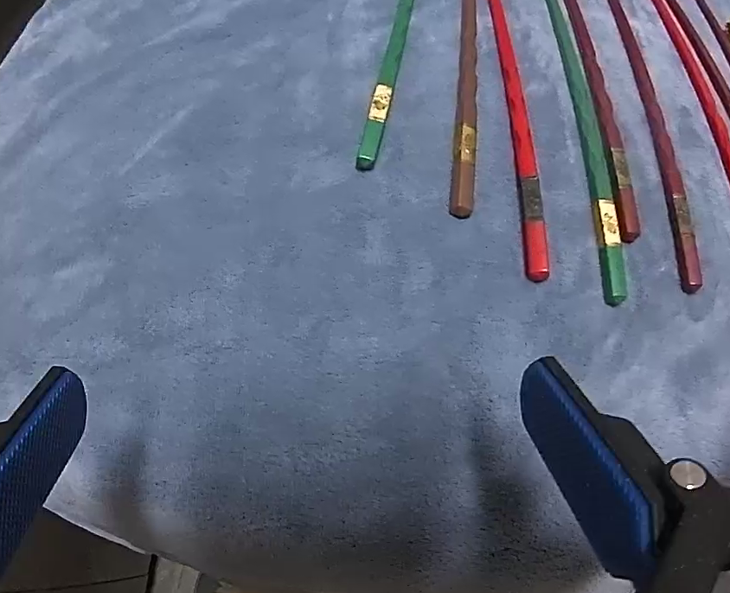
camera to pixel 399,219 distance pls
It's about 19.0 cm away.
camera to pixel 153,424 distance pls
It's about 16.2 cm away.
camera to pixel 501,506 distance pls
It's about 15.2 cm away.
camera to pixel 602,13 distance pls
It's about 23.7 cm away.
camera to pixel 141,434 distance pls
It's about 16.0 cm away.
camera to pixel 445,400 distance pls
It's about 16.5 cm away.
